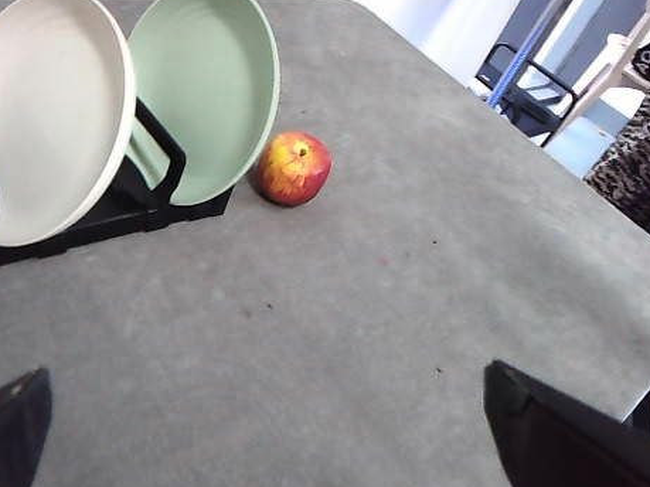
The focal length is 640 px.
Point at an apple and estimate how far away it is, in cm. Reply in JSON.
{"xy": [295, 162], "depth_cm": 63.0}
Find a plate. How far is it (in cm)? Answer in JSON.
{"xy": [43, 91], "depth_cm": 51.5}
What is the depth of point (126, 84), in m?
0.45
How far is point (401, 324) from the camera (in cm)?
60.7
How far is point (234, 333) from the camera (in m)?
0.53
